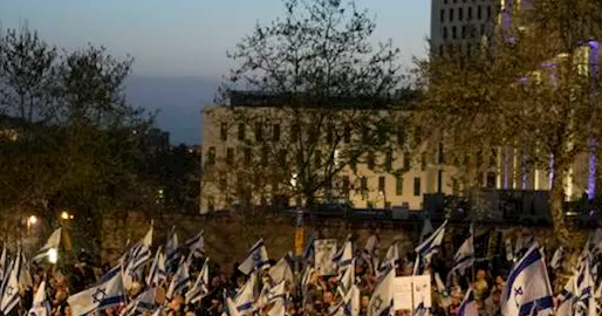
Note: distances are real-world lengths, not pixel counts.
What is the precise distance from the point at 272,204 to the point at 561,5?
1752 cm

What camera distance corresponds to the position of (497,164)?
51.9 m

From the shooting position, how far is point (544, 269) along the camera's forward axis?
23.2 m

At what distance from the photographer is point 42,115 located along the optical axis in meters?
51.5

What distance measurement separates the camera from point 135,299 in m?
27.2

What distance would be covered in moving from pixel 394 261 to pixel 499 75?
13734 mm

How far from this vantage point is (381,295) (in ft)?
83.9

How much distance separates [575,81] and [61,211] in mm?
16861

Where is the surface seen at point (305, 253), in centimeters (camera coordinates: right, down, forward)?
(10, 224, 3833)

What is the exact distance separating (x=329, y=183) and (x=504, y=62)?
16.9 meters

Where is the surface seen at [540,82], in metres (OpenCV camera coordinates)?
(6.00, -1.89, 41.03)

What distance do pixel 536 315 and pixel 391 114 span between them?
116 feet

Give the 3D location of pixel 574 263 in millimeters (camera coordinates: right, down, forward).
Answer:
(6212, 2408, 37205)

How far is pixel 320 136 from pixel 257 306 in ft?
105

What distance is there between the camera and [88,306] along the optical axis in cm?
2487

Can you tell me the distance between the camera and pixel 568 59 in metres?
40.9

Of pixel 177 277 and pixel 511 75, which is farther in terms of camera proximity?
pixel 511 75

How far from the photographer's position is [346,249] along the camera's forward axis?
105 ft

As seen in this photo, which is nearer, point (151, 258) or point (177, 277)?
point (177, 277)

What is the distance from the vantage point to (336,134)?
5719 cm

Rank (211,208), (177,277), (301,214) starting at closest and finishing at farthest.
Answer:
(177,277), (301,214), (211,208)

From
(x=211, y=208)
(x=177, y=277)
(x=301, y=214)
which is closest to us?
(x=177, y=277)

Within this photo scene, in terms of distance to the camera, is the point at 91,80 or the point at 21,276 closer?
the point at 21,276
